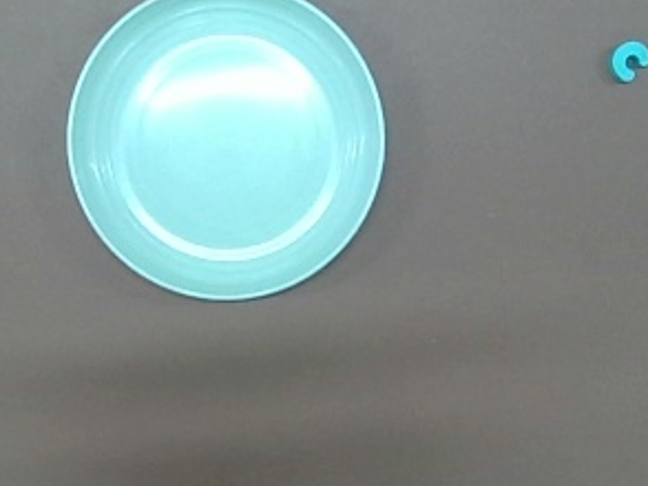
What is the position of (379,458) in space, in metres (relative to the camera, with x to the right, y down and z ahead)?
(0.037, 0.148, 0.587)

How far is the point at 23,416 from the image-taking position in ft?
1.850

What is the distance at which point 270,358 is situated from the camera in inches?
22.61

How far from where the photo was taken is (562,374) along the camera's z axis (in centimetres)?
59.2

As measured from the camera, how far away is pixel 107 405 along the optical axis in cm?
56.8

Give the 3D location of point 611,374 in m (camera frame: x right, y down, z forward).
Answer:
(0.194, 0.090, 0.595)

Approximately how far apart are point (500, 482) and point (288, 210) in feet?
0.785

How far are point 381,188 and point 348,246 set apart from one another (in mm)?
43

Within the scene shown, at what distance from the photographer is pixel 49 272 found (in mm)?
556

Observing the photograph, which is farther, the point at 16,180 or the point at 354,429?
the point at 354,429

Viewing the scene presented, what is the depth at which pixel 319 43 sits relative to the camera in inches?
21.29

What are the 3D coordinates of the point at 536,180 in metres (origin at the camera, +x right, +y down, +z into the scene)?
(0.138, -0.041, 0.577)

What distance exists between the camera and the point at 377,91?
558mm

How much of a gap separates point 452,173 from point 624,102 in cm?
12.0

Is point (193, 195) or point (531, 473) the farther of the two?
point (531, 473)

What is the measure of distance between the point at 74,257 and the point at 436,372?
0.255 m

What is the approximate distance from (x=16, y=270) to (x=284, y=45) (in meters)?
0.228

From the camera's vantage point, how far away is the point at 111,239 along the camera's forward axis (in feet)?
1.764

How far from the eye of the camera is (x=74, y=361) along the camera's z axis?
0.563 meters

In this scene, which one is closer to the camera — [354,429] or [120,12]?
[120,12]

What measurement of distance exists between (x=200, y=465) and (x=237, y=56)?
274 millimetres
